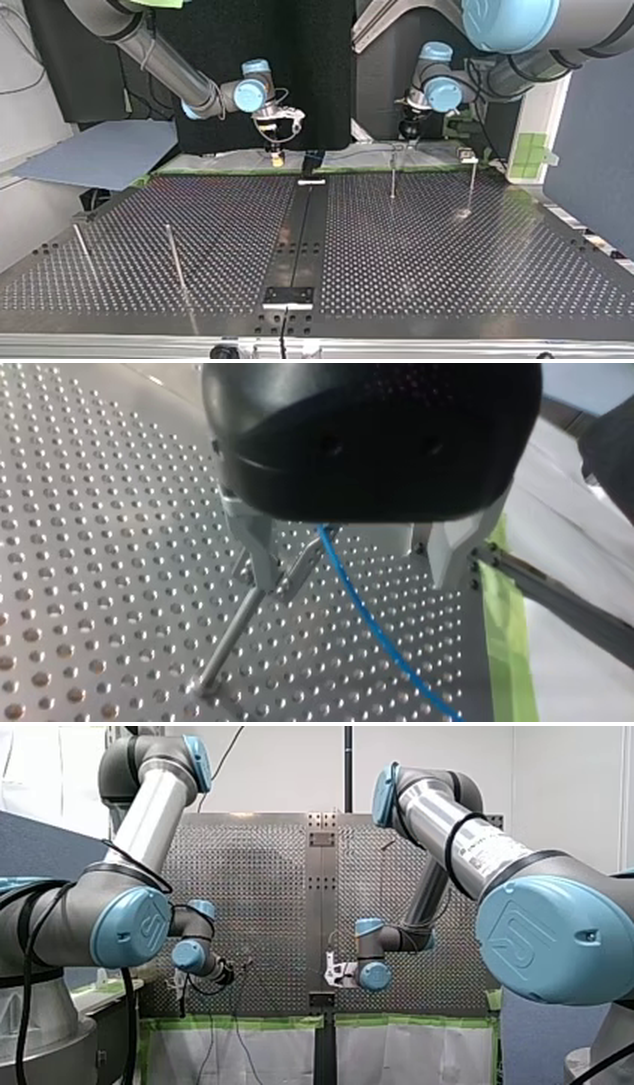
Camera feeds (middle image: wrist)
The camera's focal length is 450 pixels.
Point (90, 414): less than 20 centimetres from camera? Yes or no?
No.
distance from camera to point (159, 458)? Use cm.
40.2 centimetres.
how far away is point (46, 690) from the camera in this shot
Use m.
0.246 metres.
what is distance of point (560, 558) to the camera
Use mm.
629 millimetres.
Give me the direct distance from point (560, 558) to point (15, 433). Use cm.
63.6 centimetres.
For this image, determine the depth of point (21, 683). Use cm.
24.3 centimetres.
